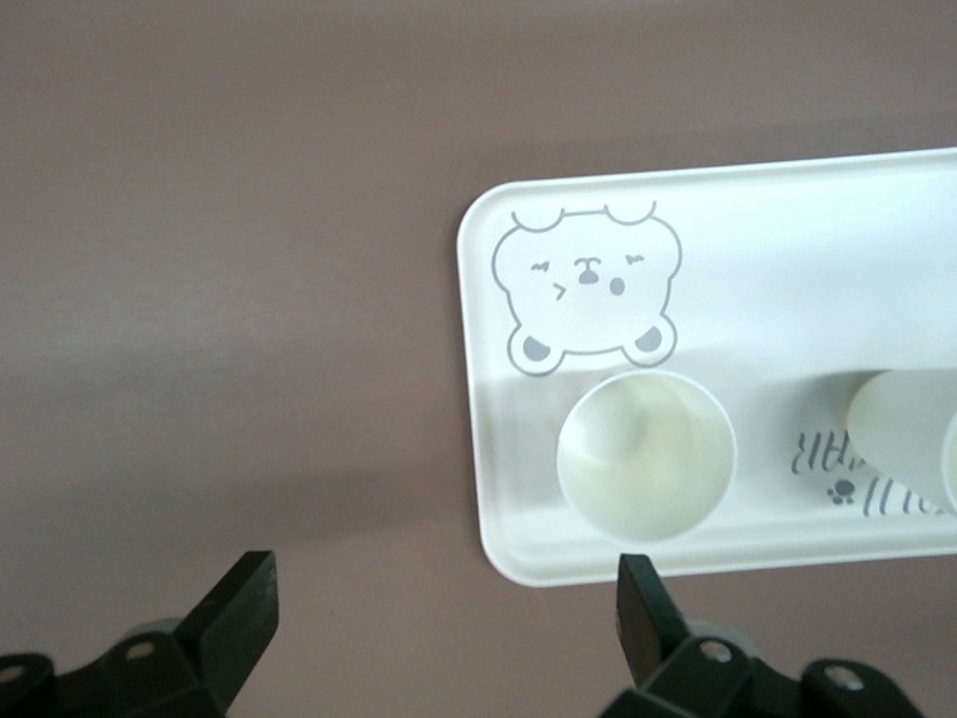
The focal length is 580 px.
Would a rule saying the gripper must be to the right of the white cup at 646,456, in the camera's view, be satisfied? No
Pulling the tray at 779,283 to centre it in the picture: is the trailing edge its right or left side? Right
If this photo were printed and then turned round through a half circle, which side would the white cup be on, right or left? Left
